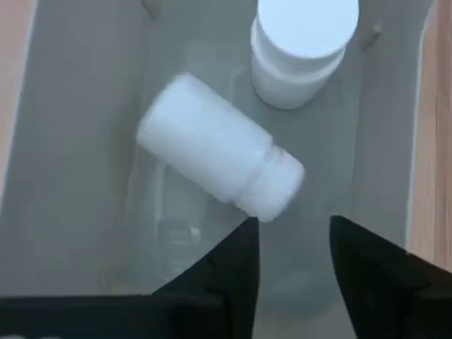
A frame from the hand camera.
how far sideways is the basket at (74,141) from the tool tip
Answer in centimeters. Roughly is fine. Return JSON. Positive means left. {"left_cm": 8}
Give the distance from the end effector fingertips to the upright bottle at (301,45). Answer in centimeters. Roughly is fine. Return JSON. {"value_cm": 6}
